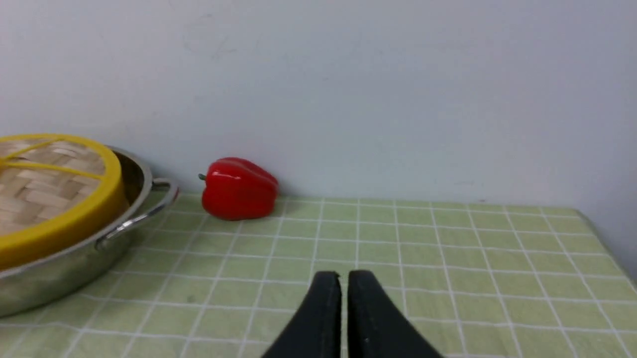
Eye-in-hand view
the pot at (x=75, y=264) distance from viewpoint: 16.0 inches
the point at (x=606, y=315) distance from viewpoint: 16.5 inches
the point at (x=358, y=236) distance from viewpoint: 20.8 inches
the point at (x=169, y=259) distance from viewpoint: 19.4 inches
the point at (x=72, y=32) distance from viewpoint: 20.2 inches
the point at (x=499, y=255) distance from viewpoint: 19.5 inches
